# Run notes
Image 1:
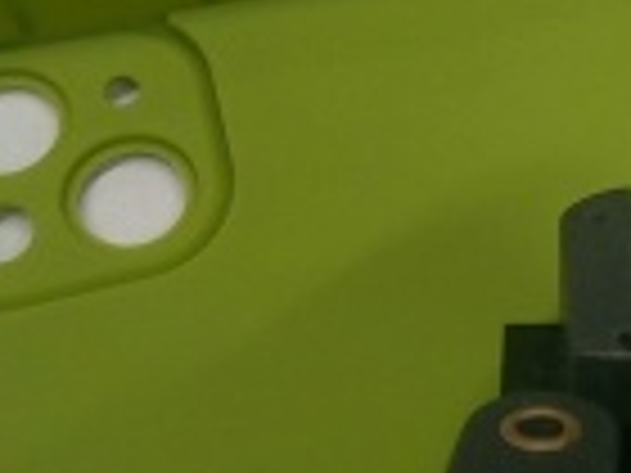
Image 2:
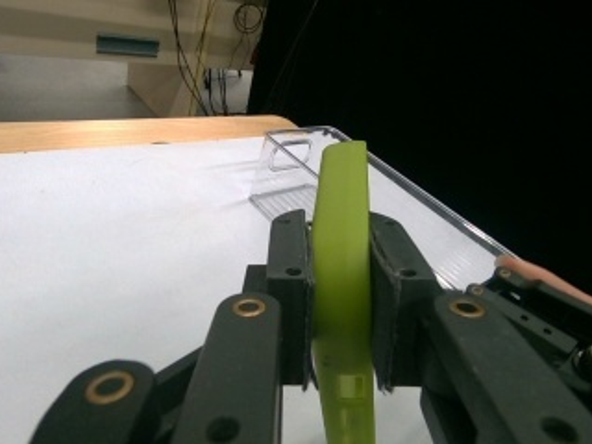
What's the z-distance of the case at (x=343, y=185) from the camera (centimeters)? 10.9 centimetres.
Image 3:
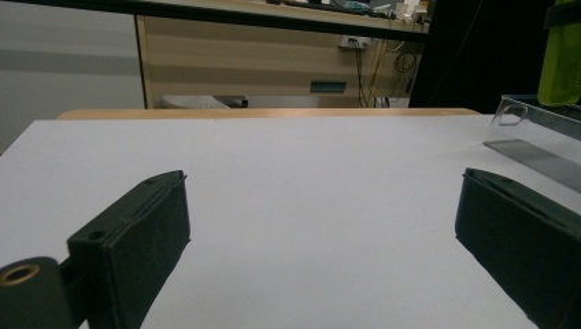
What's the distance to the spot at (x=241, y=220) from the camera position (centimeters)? 23.0 centimetres.
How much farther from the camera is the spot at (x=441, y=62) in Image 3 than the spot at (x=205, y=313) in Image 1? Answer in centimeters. 129.8 centimetres.
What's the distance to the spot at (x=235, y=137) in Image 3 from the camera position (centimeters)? 36.0 centimetres.
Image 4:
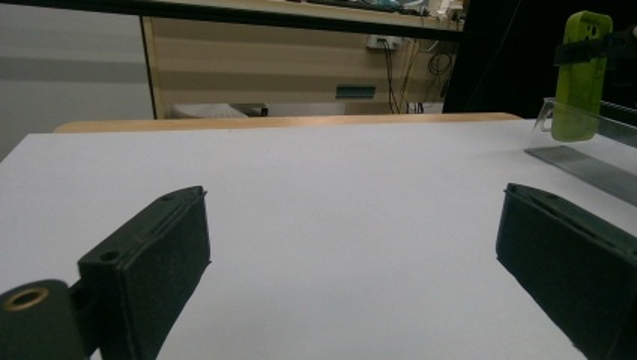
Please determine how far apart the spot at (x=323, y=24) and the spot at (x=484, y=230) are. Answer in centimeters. 100.5 centimetres.
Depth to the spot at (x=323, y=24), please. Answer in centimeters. 109.2 centimetres.
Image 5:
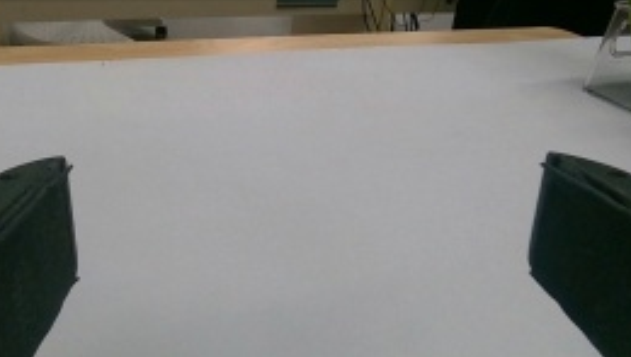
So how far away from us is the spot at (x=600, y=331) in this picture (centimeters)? 8.7 centimetres.
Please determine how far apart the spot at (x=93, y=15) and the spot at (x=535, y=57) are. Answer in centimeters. 117.8 centimetres.
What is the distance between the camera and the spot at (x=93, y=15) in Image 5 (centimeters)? 133.0 centimetres.
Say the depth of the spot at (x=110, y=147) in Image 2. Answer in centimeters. 40.4 centimetres.
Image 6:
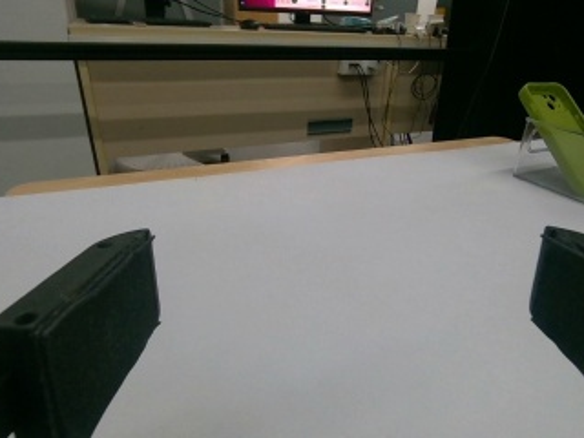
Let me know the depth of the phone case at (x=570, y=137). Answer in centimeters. 42.2 centimetres.
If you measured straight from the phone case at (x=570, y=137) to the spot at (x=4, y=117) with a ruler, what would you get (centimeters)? 143.2 centimetres.
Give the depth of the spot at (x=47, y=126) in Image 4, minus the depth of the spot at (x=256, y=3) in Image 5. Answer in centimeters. -32.1 centimetres.
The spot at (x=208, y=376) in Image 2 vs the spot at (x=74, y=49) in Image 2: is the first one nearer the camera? Yes.
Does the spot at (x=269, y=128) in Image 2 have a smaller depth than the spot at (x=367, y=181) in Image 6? No.
